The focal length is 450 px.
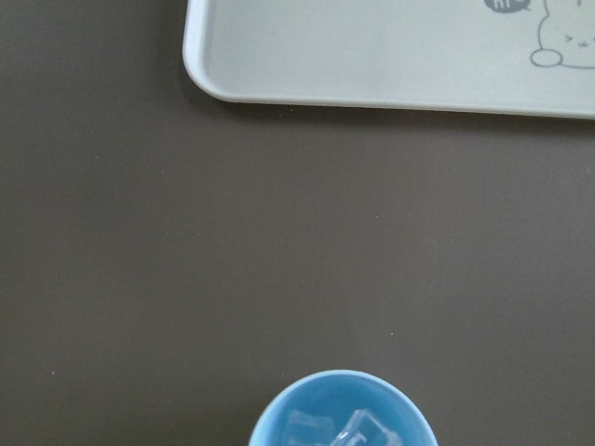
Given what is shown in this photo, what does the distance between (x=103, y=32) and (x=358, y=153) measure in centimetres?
19.0

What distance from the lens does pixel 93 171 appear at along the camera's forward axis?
11.29 inches

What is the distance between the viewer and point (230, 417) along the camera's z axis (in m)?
0.26

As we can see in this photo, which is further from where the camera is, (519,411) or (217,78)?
(217,78)

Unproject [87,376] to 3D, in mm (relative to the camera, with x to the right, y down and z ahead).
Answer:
(-126, 93, 267)

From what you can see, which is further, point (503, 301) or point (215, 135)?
point (215, 135)

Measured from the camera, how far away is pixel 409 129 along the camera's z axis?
27.7 centimetres

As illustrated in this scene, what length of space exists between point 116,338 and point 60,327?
0.04 m

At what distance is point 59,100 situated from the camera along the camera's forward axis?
29.6 cm

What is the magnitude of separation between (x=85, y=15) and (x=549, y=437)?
0.39 meters

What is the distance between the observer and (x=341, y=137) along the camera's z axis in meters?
0.28

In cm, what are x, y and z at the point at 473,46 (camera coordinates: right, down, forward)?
(11.1, -11.1, 28.1)

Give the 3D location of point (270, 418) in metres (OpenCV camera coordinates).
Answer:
(-0.014, 0.104, 0.238)

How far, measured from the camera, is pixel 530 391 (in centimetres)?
25.1

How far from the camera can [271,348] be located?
263 millimetres

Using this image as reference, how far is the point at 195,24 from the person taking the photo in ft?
0.94

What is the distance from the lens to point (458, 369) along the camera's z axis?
0.26 meters

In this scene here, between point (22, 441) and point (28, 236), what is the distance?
123mm

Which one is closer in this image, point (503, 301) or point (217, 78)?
point (503, 301)

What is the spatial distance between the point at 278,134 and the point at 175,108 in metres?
0.07

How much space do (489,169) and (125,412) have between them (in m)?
0.26
